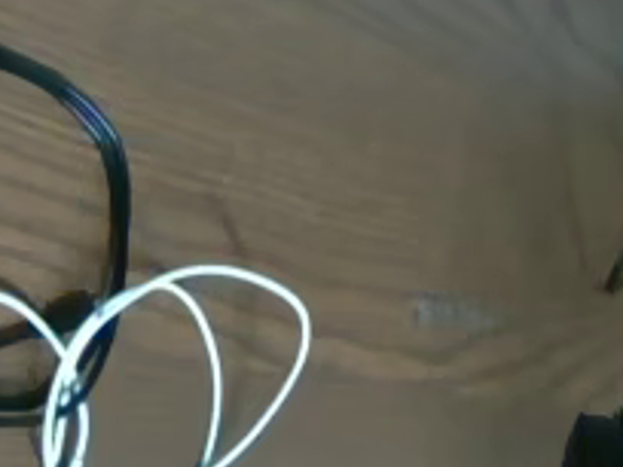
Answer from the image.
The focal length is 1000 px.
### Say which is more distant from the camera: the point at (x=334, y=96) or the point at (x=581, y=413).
the point at (x=581, y=413)

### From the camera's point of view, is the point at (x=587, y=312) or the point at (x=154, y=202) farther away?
the point at (x=587, y=312)

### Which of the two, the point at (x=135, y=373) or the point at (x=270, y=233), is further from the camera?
the point at (x=270, y=233)

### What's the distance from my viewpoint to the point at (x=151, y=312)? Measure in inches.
17.5 inches

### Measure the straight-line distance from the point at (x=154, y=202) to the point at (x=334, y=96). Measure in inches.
5.6 inches

